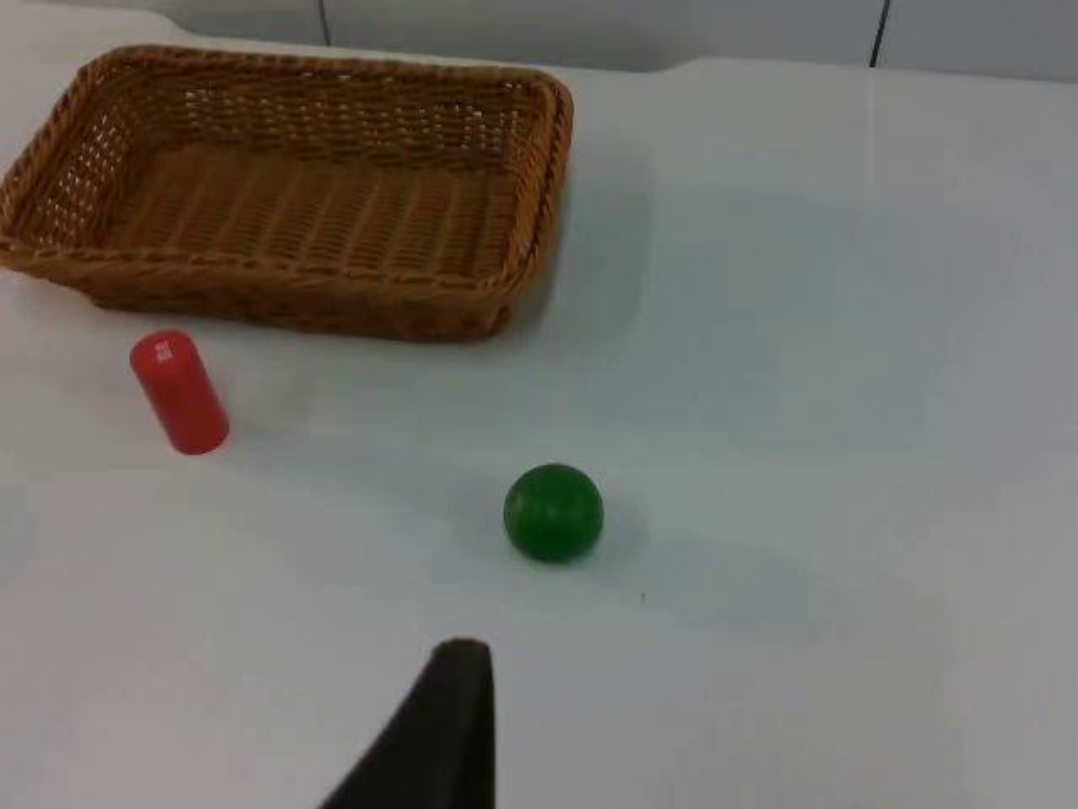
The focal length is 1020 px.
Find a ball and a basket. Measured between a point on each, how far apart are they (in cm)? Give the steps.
Ball: at (555, 511), depth ≈ 43.6 cm
Basket: at (305, 192), depth ≈ 62.6 cm
Difference in the image plane ≈ 23.3 cm
Depth difference = 62.6 - 43.6 = 19.0 cm
Total distance = √(difference in the image plane² + depth difference²) = √(23.3² + 19.0²) = 30.1 cm
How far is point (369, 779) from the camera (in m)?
0.08
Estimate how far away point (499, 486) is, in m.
0.49
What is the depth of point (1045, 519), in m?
0.47
